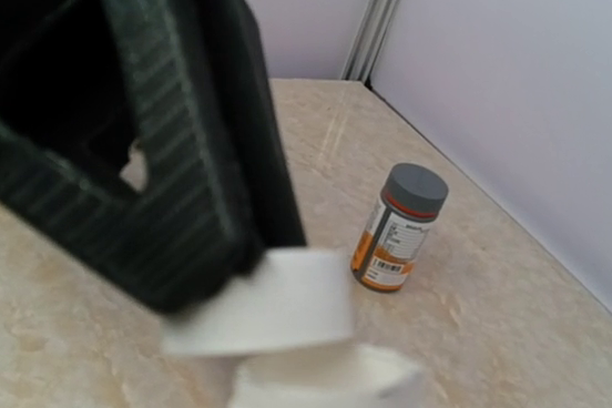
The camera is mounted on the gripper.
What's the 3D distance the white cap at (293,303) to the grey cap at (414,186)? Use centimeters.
39.2 cm
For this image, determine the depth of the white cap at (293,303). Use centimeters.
7.2 cm
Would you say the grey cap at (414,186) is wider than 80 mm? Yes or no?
no
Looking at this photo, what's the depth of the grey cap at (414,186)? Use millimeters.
452 mm
